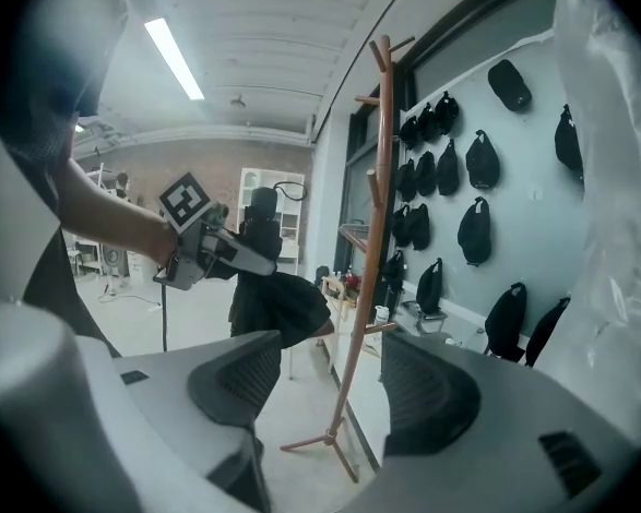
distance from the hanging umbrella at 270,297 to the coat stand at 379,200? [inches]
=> Going straight from the hanging umbrella at 270,297 to the coat stand at 379,200 covers 11.3 in.
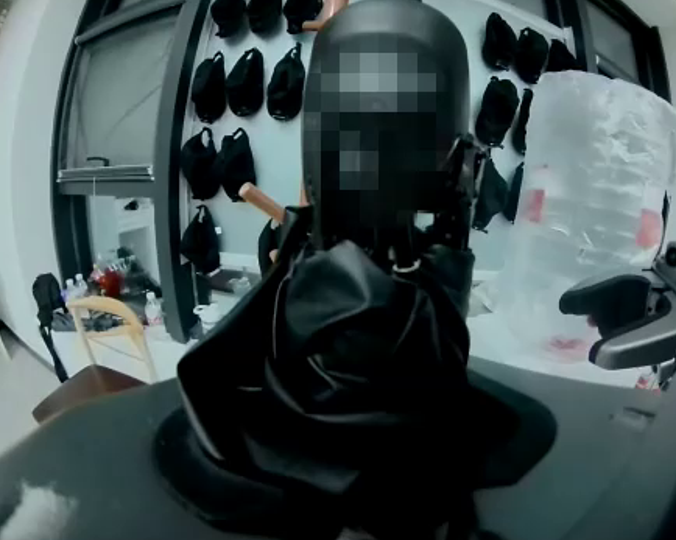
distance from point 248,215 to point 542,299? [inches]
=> Going straight from point 248,215 to point 542,299 covers 36.1 in.
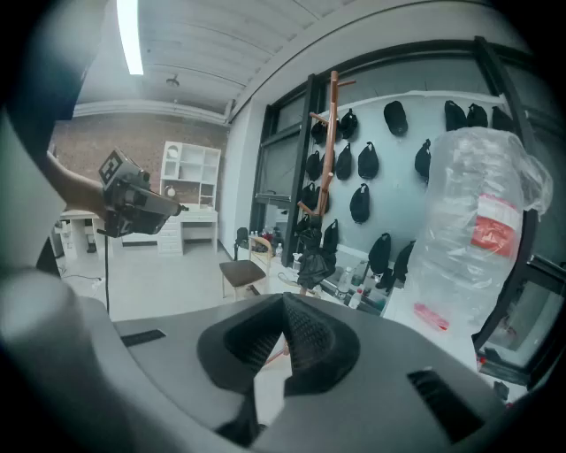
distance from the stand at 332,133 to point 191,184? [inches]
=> Going straight from the stand at 332,133 to point 191,184 covers 103.0 in.
